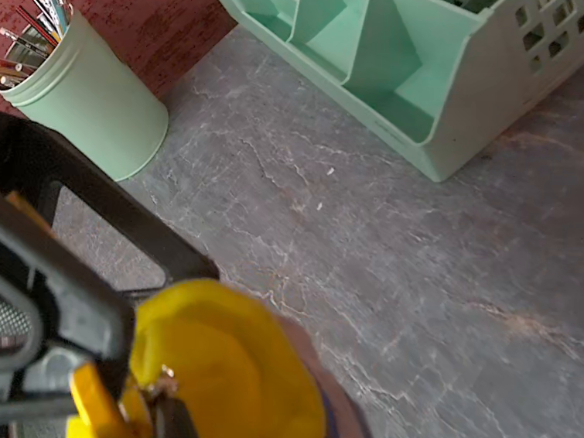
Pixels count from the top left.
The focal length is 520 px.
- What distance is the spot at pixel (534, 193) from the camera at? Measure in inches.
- That's 14 in.
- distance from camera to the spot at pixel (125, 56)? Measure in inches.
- That's 23 in.
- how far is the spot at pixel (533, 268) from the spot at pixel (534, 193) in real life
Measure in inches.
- It's about 2 in.
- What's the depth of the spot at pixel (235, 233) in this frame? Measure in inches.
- It's about 17 in away.
